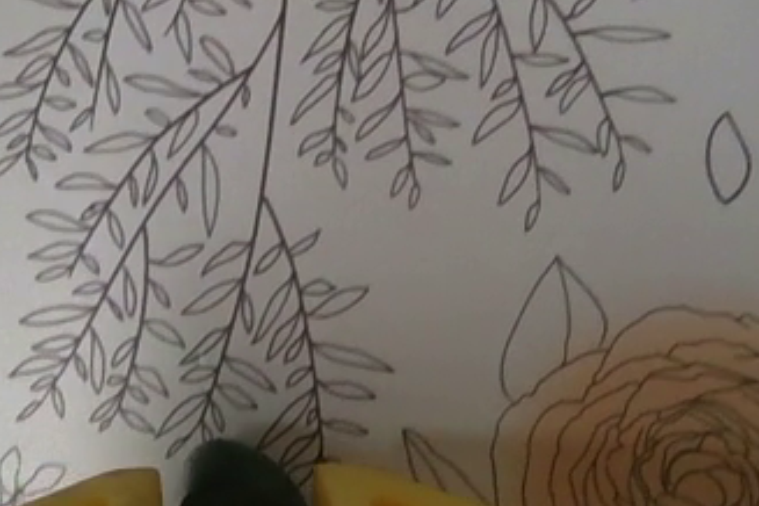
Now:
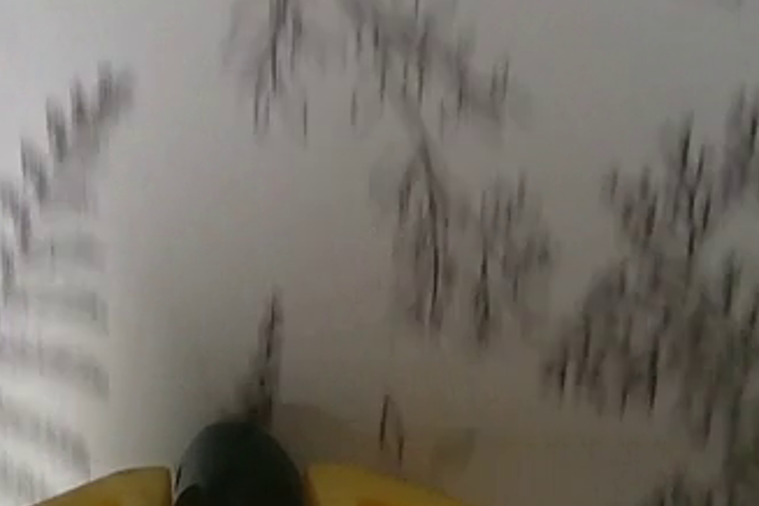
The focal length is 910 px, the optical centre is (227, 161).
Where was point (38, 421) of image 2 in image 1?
out of view
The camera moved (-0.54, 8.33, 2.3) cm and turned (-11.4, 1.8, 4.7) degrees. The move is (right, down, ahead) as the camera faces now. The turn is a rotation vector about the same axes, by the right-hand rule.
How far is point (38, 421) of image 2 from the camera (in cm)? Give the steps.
Match in image 1: out of view, so can't triangulate
Estimated depth ≈ 10.2 cm
